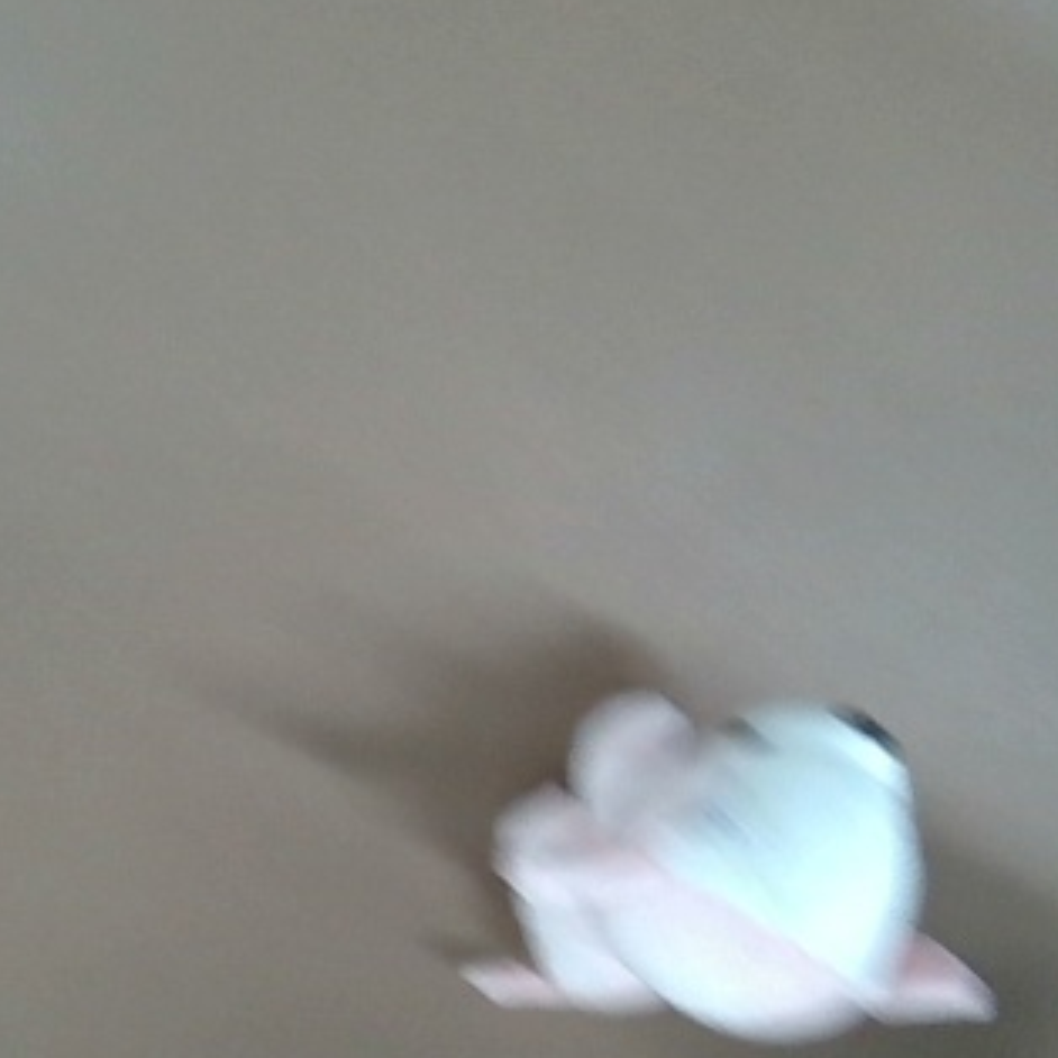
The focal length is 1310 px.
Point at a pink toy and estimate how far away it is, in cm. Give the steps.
Position in the image: (722, 874)
Opposite edges: (727, 1031), (746, 714)
Span in pixels = sqrt((746 - 727)**2 + (1031 - 714)**2) = 318 px
Actual span ~ 10.5 cm
Distance from the camera = focal length * actual span / span in pixels = 1310 * 10.5 / 318 = 43.3 cm
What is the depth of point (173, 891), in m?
0.541
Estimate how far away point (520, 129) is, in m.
0.487
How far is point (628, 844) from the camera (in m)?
0.412
